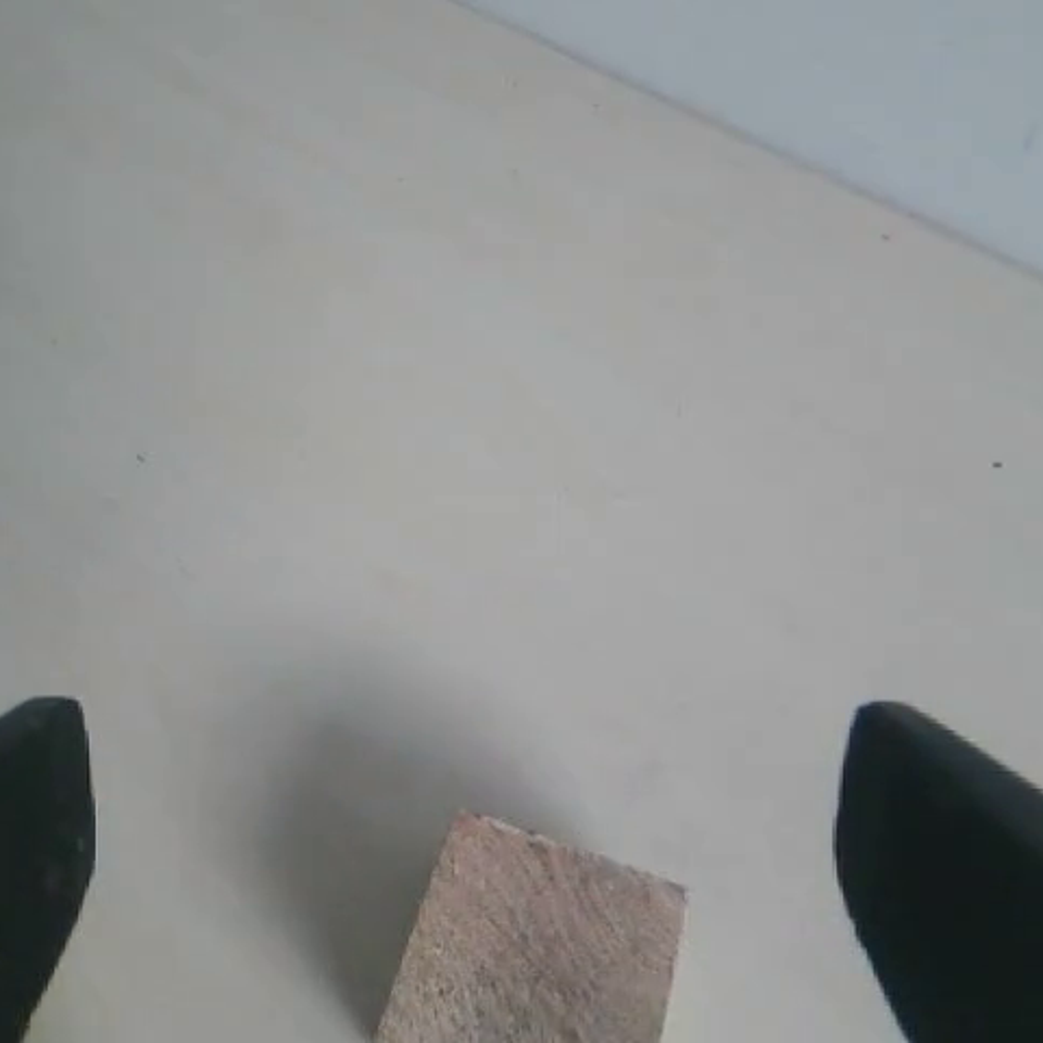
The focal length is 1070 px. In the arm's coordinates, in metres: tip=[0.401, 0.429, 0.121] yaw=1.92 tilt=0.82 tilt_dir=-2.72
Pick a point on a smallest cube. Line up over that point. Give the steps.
Smallest cube: pixel (542, 944)
Going straight down, the gripper lands at: (494, 880)
Error right in the picture: about 0.009 m
Error up in the picture: about -0.012 m
Picture right, in the arm's axes = (cos(yaw), sin(yaw)) = (cos(1.92), sin(1.92)) = (-0.342, 0.940)
Picture up, in the arm's axes = (-sin(yaw), cos(yaw)) = (-0.940, -0.342)
Move = error right * picture right + error up * picture up = 0.009 * (-0.342, 0.940) + (-0.012) * (-0.940, -0.342) = (0.008, 0.013) m
Goal = tip + move = (0.401, 0.429) + (0.008, 0.013) = (0.409, 0.442) m
Distance to move = sqrt(0.008^2 + 0.013^2) = 0.015 m
Lined up before the move (within 0.02 m)? 0.015 < 0.02, so yes
